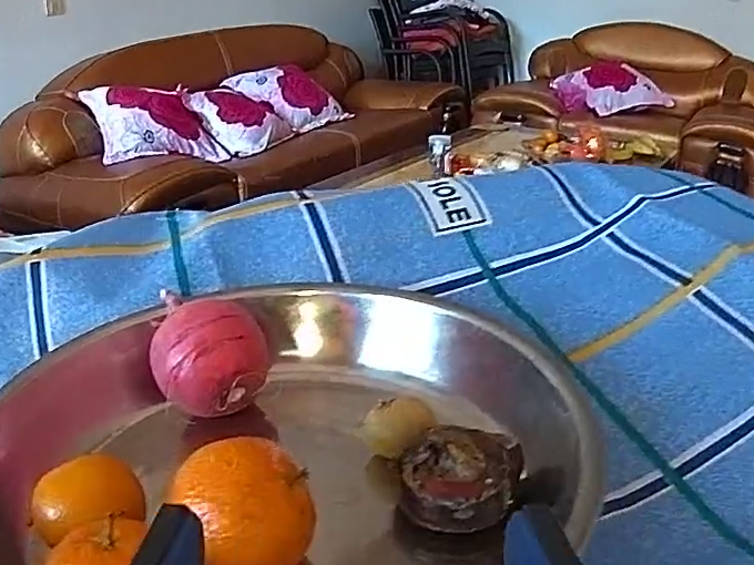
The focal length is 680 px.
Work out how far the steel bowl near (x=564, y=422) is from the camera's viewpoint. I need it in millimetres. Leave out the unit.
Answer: 232
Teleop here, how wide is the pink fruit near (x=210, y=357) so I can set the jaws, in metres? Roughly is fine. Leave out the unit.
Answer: 0.05
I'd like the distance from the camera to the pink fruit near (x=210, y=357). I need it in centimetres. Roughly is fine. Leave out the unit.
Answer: 28
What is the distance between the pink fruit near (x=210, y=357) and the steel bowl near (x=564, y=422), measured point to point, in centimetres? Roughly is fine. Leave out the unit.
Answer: 14
